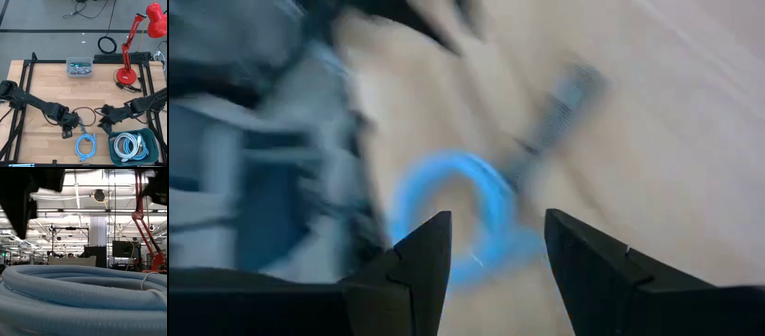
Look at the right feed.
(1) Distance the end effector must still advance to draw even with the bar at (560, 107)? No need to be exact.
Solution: 17 centimetres
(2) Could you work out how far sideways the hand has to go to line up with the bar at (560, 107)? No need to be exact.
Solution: 7 centimetres to the right
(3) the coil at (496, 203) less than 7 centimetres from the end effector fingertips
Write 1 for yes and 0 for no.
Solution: 0
